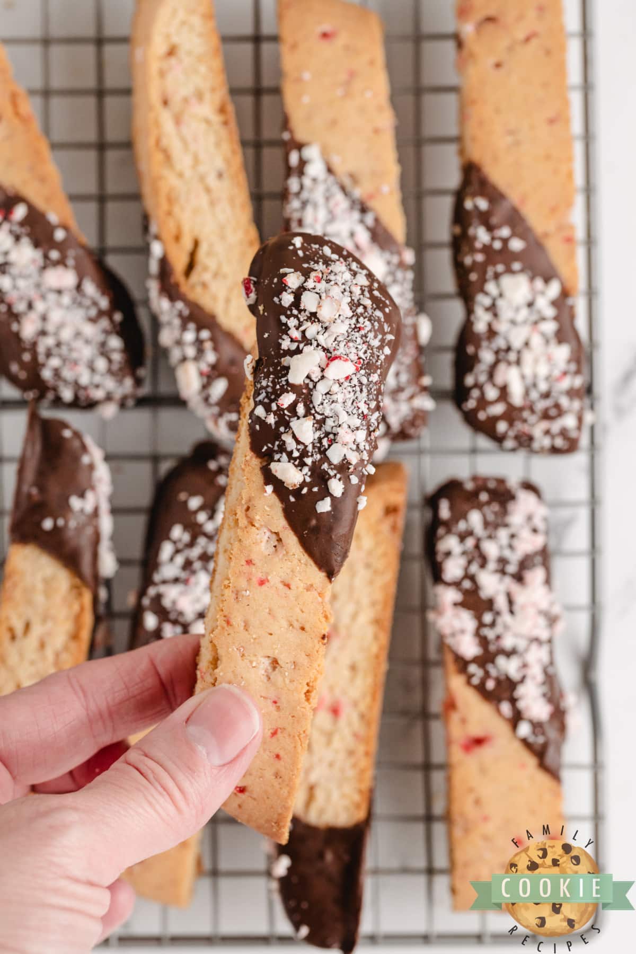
Longest side of the biscotti cookie located at x=293, y=496 — how long in inches? Answer in a sentence.
Lengthwise, the biscotti cookie located at x=293, y=496 comes in at around 4.8in.
In this picture, how far from the camera is the biscotti cookie located at x=293, y=496 in inches? Answer in a sentence.
The biscotti cookie located at x=293, y=496 sits 9.8in from the camera.
the biscotti cookie located at x=293, y=496, width
Use inches. Answer in a sentence.
The biscotti cookie located at x=293, y=496 measures 1.1in across.
